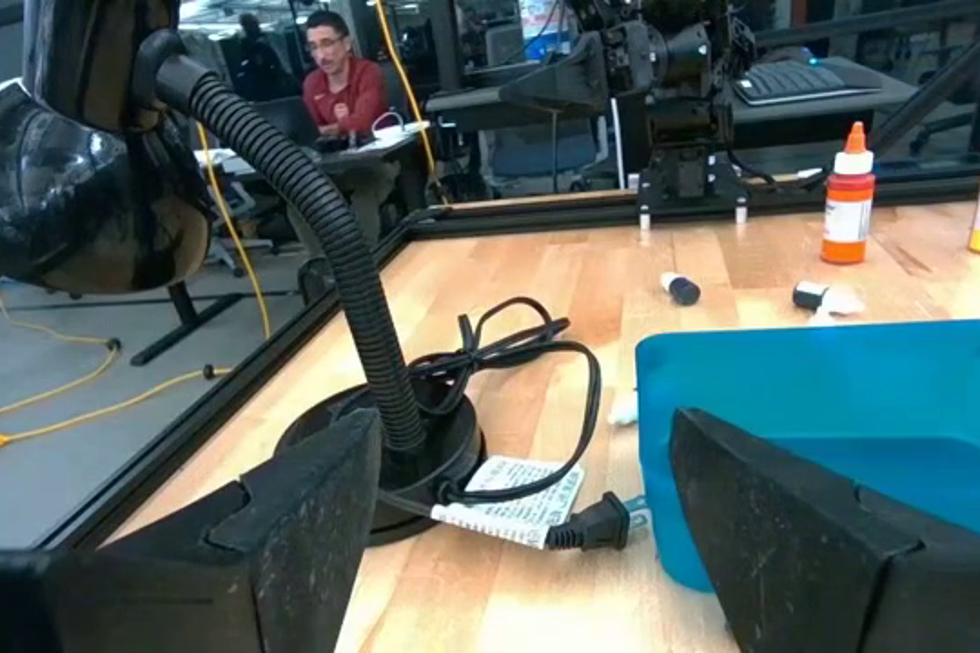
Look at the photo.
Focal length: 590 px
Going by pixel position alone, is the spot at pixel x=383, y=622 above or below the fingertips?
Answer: The spot at pixel x=383, y=622 appears below the fingertips in the picture.
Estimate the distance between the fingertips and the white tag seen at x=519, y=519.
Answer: The gap is 18.6 centimetres.
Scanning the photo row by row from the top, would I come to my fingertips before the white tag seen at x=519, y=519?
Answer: Yes.
